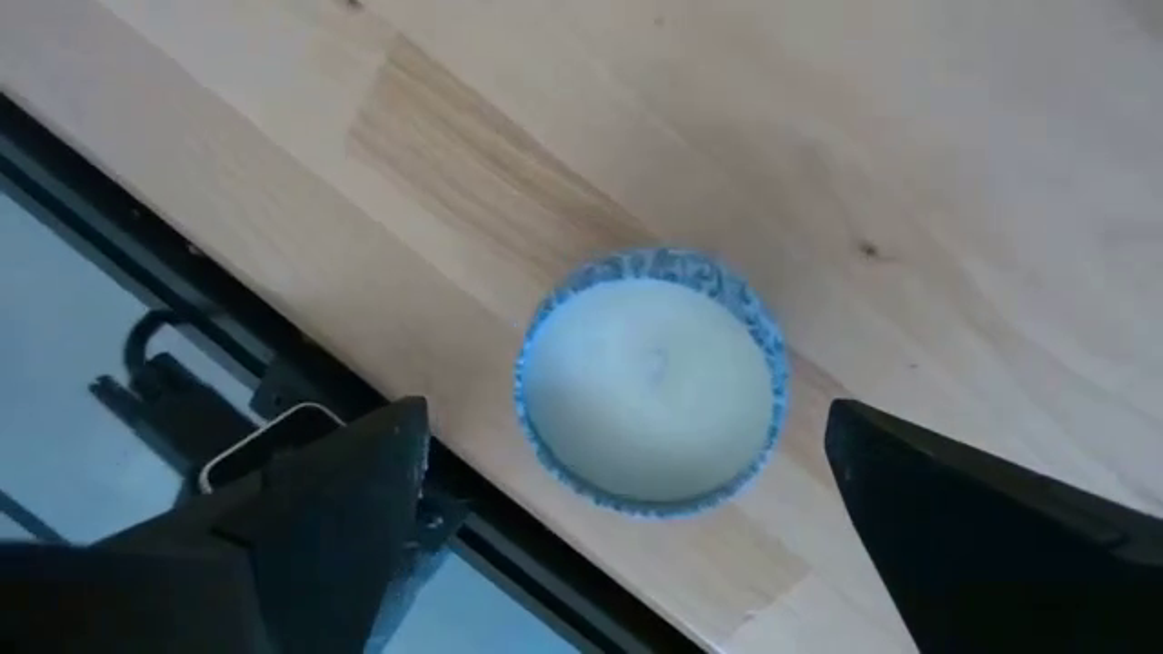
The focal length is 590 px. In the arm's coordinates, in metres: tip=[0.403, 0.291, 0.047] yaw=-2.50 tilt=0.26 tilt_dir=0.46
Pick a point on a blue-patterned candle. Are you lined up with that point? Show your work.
Blue-patterned candle: pixel (649, 378)
Where the gripper would land: (654, 377)
Error right in the picture ≈ -0.001 m
Error up in the picture ≈ -0.001 m
Picture right, in the arm's axes = (cos(yaw), sin(yaw)) = (cos(-2.50), sin(-2.50)) = (-0.801, -0.598)
Picture up, in the arm's axes = (-sin(yaw), cos(yaw)) = (0.598, -0.801)
Move = error right × picture right + error up × picture up = -0.001 × (-0.801, -0.598) + (-0.001) × (0.598, -0.801) = (0.000, 0.001) m
New position = tip + move = (0.403, 0.291) + (0.000, 0.001) = (0.403, 0.292) m
Length of the move = √(0.000² + 0.001²) = 0.001 m
Lined up (within 0.02 m)? 0.001 < 0.02, so yes
